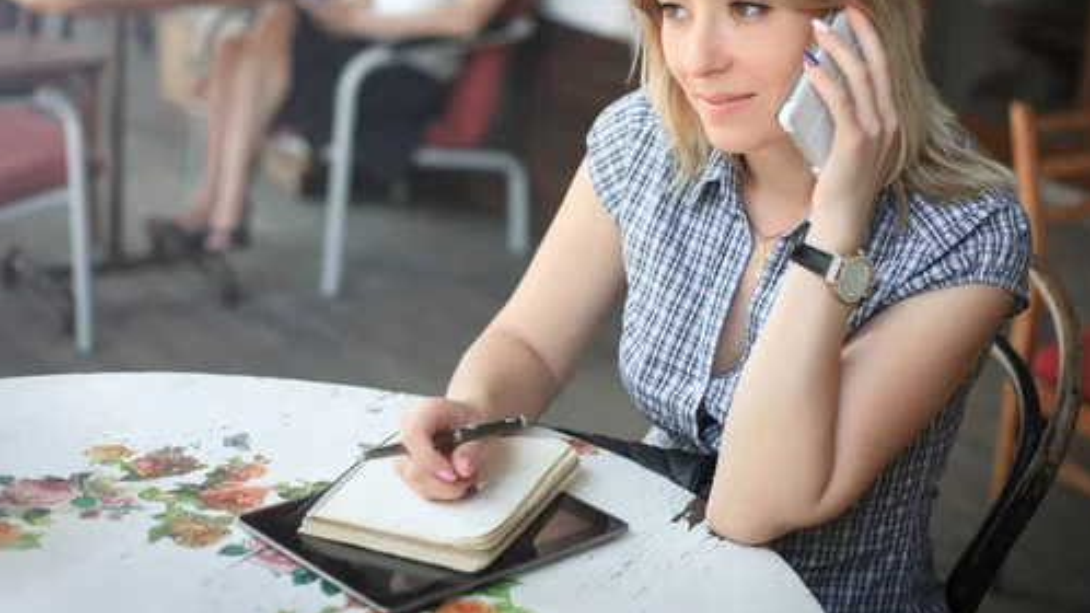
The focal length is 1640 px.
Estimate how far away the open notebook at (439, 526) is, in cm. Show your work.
Opposite edges: (300, 528), (572, 481)
Real size ≈ 19.1 cm
Apparent size = √((572 − 300)² + (528 − 481)²) = 276 px
Depth = focal length × real size ÷ apparent size = 1640 × 19.1 ÷ 276 = 113.5 cm
